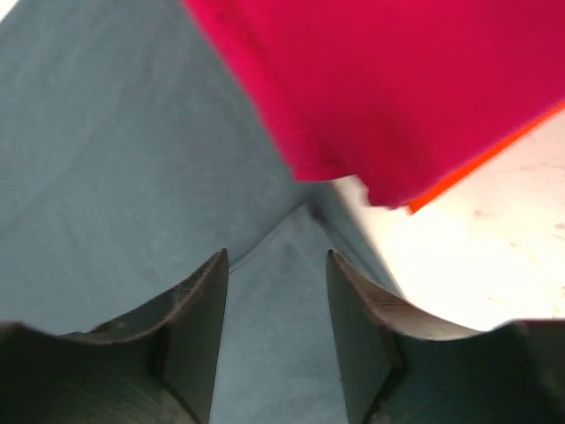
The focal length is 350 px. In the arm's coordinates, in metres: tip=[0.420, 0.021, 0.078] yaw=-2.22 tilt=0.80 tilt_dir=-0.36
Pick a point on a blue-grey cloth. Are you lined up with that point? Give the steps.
Blue-grey cloth: pixel (142, 167)
Where the gripper would land if it went straight down: (306, 236)
Offset right in the image ≈ -0.112 m
Offset up in the image ≈ 0.043 m
Image right, in the arm's axes = (cos(yaw), sin(yaw)) = (cos(-2.22), sin(-2.22)) = (-0.605, -0.797)
Image up, in the arm's axes = (-sin(yaw), cos(yaw)) = (0.797, -0.605)
Move = offset right × image right + offset up × image up = -0.112 × (-0.605, -0.797) + 0.043 × (0.797, -0.605) = (0.102, 0.063) m
Goal = tip + move = (0.420, 0.021) + (0.102, 0.063) = (0.522, 0.084) m
Length of the move = √(0.102² + 0.063²) = 0.120 m
Lined up (within 0.02 m)? 0.120 ≥ 0.02, so no
